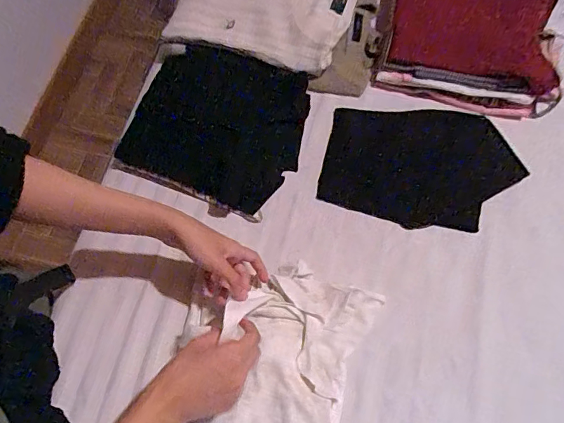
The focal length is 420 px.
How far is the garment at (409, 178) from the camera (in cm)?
60.4
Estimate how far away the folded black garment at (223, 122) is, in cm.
64.0
